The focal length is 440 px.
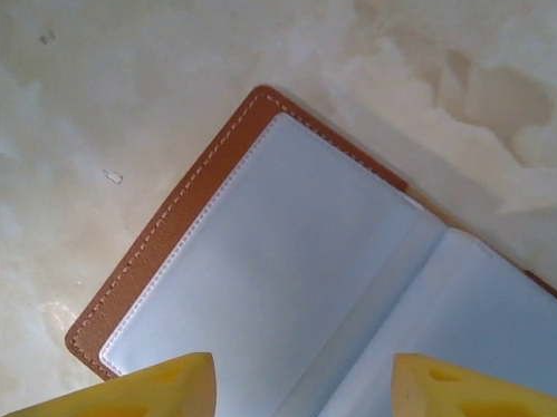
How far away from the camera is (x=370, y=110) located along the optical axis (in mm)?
144

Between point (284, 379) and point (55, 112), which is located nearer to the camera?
point (284, 379)

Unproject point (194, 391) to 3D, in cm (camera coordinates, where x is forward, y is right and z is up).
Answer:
(7.7, -1.5, -3.2)

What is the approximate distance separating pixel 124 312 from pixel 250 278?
0.135 feet

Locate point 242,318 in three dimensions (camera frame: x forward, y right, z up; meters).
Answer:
(0.131, -0.010, -0.033)

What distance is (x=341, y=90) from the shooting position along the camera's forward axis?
0.146 m

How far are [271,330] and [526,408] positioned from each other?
2.95 inches

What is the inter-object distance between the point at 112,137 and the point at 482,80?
0.412 feet

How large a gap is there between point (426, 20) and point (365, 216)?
72mm

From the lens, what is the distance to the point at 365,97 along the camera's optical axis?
14.5cm

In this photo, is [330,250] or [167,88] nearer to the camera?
[330,250]

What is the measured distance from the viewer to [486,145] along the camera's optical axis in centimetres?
13.9

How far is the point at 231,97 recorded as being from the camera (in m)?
0.149

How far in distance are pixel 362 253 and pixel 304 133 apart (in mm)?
42

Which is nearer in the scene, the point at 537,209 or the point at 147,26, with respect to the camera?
the point at 537,209

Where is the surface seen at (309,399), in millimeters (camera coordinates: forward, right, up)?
(124, 9, -55)

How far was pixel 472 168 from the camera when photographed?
5.44 inches

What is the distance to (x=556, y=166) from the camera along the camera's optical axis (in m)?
0.136

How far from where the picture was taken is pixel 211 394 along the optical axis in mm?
90

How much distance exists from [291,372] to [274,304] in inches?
0.79

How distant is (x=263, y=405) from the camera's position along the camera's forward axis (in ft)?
0.413
